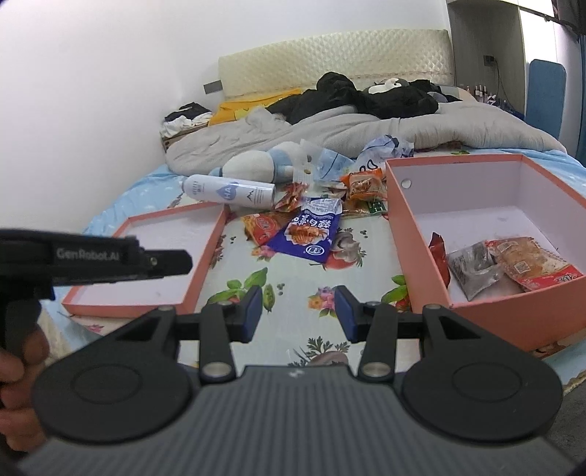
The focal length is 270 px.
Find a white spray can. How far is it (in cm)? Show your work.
Location: (249, 194)
Edge pixels: (226, 203), (229, 178)
Size in pixels = √((229 − 226)² + (203 − 178)²) = 25 px
Actual size ≈ 5.5 cm
Depth = focal length × actual size / size in pixels = 270 × 5.5 / 25 = 59.4 cm
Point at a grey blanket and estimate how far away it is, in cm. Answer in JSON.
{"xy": [481, 126], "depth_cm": 68.4}
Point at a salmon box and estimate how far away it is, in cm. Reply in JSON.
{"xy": [471, 199], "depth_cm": 45.4}
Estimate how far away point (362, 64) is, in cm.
169.1
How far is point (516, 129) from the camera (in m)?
0.647
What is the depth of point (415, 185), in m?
0.461
